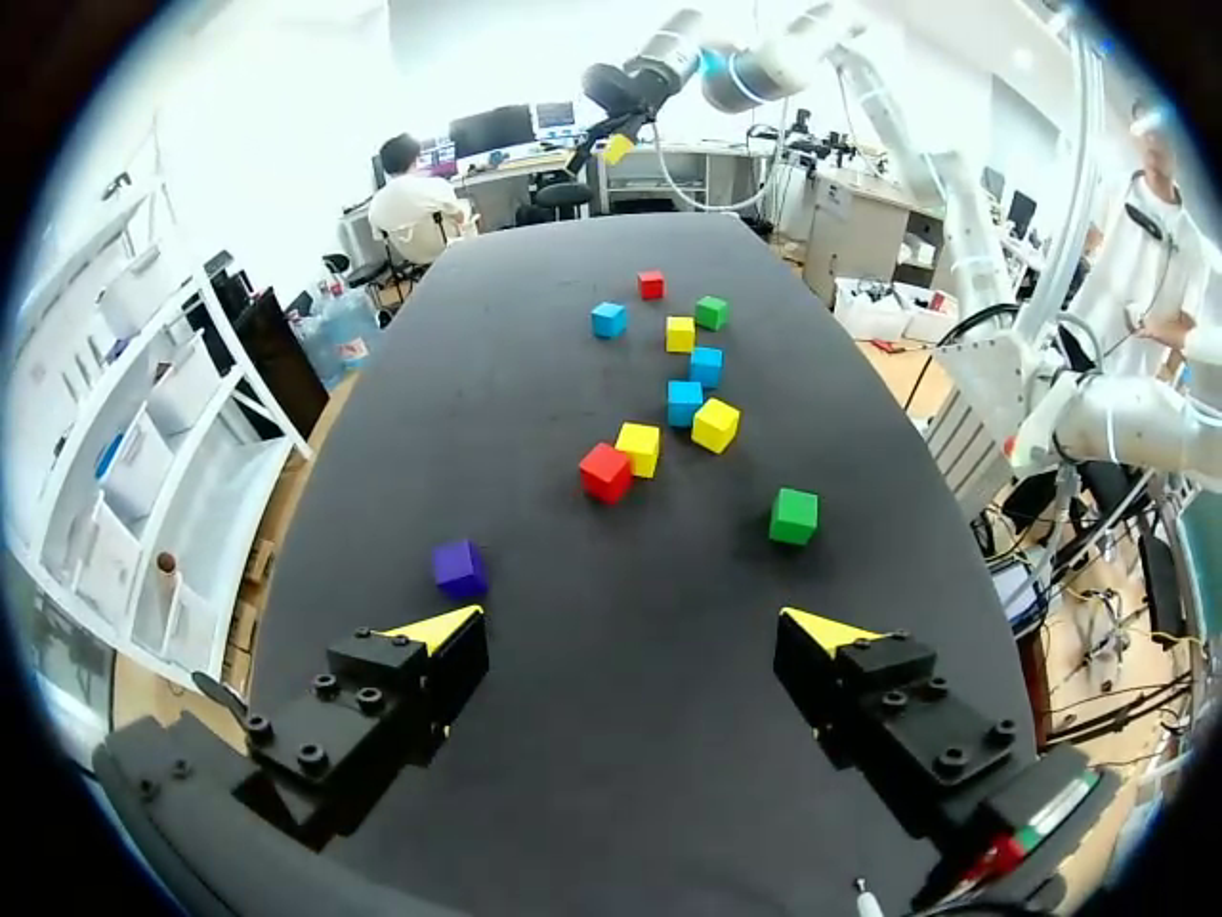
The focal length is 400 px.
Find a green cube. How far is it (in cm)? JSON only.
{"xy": [795, 507], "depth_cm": 27.7}
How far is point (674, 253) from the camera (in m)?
0.639
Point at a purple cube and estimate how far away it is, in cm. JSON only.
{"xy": [461, 574], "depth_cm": 25.2}
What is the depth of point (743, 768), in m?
0.189
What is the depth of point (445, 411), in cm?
40.0
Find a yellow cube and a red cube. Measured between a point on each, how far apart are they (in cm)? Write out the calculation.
Yellow cube: at (638, 440), depth ≈ 32.2 cm
Red cube: at (608, 467), depth ≈ 30.6 cm
Gap across the image ≈ 3.2 cm
Depth gap = 32.2 − 30.6 = 1.6 cm
Distance = √(gap across the image² + depth gap²) = √(3.2² + 1.6²) = 3.6 cm
